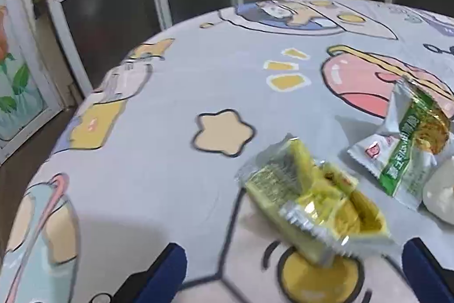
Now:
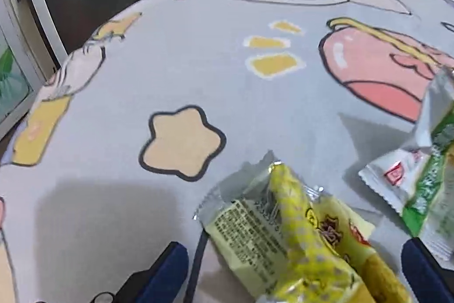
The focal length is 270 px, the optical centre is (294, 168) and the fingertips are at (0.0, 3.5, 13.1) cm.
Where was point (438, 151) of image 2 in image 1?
[406, 137]
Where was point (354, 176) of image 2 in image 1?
[345, 154]
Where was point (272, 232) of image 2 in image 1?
[291, 183]
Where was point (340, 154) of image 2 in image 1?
[336, 141]
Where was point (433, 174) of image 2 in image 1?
[403, 153]
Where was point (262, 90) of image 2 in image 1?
[279, 99]
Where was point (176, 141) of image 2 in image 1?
[219, 132]
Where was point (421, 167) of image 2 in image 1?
[393, 147]
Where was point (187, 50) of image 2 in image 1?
[219, 70]
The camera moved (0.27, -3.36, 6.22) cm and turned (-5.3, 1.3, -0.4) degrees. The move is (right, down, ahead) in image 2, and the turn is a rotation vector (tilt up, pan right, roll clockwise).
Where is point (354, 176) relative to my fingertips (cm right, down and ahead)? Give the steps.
Match in image 1: (345, 154)
Lens distortion: small
With the camera's turn undone = (345, 154) rotated by (5.3, -1.3, 0.4) degrees = (339, 129)
Parallax in y = 129 - 176 = -47 px
Pixels from centre = 129 - 168 = -39 px
Depth = (focal length * move down - pixels from centre * move ahead) / parallax = (270 * (-3.36) - (-39) * 6.22) / (-47) = (-907.2 - (-242.58)) / (-47) = -664.62 / (-47) = 14.1 cm
Right of the camera = (x - centre x) * depth / focal length = (354 - 294) * 14.1 / 270 = 3.1 cm
Down from the camera = (y - centre y) * depth / focal length = (176 - 168) * 14.1 / 270 = 0.4 cm
Offset = (right, down, depth) - fingertips = (3.1, 0.4, 14.1) - (0.0, 3.5, 13.1) = (3.1, -3.1, 1.0) cm
Would closing now pinch that exact spot? no
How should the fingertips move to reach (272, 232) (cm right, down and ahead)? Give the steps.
Match in image 1: (291, 183)
Lens distortion: small
With the camera's turn undone = (291, 183) rotated by (5.3, -1.3, 0.4) degrees = (285, 158)
Parallax in y = 158 - 232 = -74 px
Pixels from centre = 158 - 168 = -10 px
Depth = (focal length * move down - pixels from centre * move ahead) / parallax = (270 * (-3.36) - (-10) * 6.22) / (-74) = (-907.2 - (-62.2)) / (-74) = -845 / (-74) = 11.4 cm
Right of the camera = (x - centre x) * depth / focal length = (272 - 294) * 11.4 / 270 = -0.9 cm
Down from the camera = (y - centre y) * depth / focal length = (232 - 168) * 11.4 / 270 = 2.7 cm
Offset = (right, down, depth) - fingertips = (-0.9, 2.7, 11.4) - (0.0, 3.5, 13.1) = (-0.9, -0.8, -1.7) cm
Would closing now pinch that exact spot? maybe
